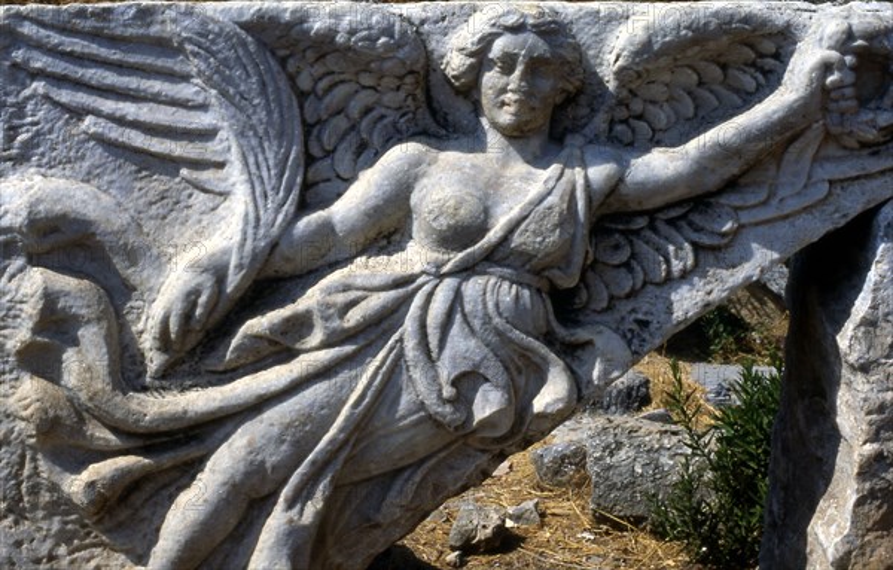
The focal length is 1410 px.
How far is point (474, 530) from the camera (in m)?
4.238
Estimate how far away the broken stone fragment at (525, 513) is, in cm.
449.6
